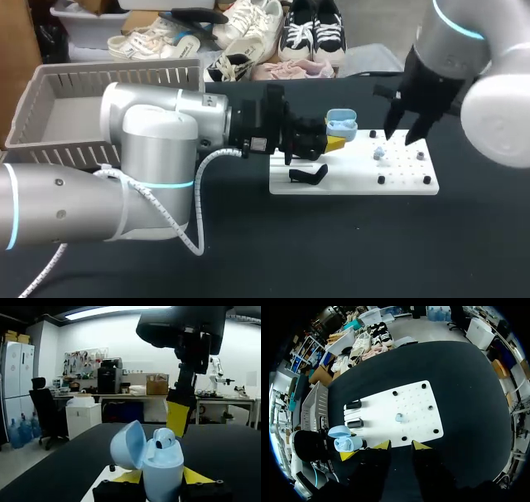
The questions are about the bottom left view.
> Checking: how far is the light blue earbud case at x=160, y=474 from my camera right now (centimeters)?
8.2 centimeters
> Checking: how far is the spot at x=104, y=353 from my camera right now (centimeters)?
319.4 centimeters
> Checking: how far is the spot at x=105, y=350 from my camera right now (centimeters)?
318.5 centimeters
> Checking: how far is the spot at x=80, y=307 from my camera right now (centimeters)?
274.0 centimeters
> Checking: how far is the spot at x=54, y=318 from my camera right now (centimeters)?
310.0 centimeters
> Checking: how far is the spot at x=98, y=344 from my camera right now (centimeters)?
322.6 centimeters
